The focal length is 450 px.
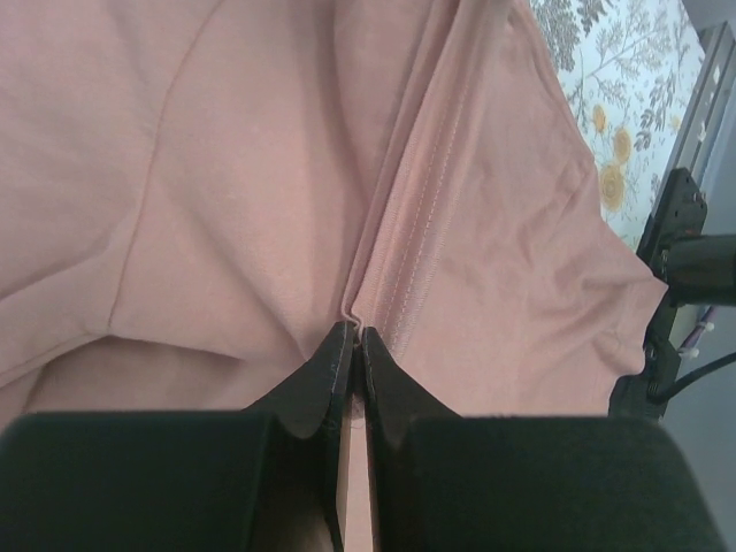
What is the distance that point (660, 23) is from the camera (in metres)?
0.412

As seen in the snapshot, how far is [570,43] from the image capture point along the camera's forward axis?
1.109 feet

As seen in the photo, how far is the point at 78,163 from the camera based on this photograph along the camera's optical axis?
166mm

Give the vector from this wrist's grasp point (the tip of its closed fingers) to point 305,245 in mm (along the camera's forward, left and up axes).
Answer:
(59, 23, 34)

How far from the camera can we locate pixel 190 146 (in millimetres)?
186

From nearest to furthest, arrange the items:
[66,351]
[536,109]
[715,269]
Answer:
[66,351]
[536,109]
[715,269]

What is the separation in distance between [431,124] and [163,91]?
10.9 centimetres

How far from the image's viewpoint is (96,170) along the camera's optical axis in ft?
0.553

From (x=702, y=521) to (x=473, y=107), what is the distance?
16.8 centimetres

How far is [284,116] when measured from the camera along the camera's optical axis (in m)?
0.209

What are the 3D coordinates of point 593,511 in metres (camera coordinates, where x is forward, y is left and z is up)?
(0.030, -0.016, -0.015)

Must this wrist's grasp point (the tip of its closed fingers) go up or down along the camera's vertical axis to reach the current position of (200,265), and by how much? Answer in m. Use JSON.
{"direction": "up", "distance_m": 0.024}

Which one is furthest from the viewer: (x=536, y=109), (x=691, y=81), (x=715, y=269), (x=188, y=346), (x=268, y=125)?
(x=691, y=81)

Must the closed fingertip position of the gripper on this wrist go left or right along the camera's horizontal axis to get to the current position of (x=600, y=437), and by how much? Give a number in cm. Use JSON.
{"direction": "right", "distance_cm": 1.9}

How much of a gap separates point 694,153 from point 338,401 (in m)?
0.528

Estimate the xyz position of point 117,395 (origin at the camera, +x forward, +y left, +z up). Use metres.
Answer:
(0.175, 0.094, -0.045)

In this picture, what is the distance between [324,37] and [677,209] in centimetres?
38.2

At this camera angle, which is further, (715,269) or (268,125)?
(715,269)

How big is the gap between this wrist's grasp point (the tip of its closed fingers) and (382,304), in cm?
1.5

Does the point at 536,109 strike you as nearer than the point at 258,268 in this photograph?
No

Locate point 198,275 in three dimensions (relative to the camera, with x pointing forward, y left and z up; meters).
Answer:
(0.184, 0.066, 0.002)

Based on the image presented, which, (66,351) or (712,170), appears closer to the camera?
(66,351)

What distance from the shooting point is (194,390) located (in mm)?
190

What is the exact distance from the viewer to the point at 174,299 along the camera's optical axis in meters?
0.178

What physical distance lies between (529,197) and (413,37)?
0.508 feet

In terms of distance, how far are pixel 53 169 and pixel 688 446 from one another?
581mm

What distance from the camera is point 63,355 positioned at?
166 mm
